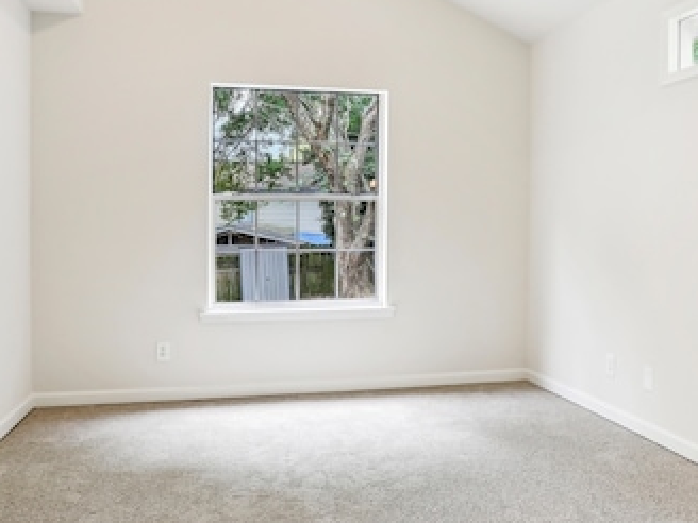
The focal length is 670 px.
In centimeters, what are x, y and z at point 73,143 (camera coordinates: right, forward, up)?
(-167, 421, 72)

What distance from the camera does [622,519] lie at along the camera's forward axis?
2510 mm

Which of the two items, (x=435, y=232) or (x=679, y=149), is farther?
(x=435, y=232)

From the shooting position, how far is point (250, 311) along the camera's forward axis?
4489 mm

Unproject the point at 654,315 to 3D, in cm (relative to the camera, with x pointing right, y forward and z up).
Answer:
(162, 347, -29)

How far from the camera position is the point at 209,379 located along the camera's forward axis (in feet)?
14.6

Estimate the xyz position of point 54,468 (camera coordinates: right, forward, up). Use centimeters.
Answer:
(-134, 316, -95)

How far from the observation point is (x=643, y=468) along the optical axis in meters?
3.06

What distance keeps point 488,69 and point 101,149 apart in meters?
2.67

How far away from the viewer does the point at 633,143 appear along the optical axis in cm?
365

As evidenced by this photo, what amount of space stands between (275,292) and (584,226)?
2.10 meters

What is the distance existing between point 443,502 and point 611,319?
1.75 metres

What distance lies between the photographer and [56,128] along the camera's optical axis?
4.19 meters

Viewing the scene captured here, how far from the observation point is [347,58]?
4548mm

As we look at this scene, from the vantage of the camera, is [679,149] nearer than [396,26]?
Yes

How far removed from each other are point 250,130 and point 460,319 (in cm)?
197

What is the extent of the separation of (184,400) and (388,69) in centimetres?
259

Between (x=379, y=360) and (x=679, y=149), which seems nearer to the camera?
(x=679, y=149)

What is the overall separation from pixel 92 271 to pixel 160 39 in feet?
4.97

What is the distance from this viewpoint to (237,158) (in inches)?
180

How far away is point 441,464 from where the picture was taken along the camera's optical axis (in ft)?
10.3
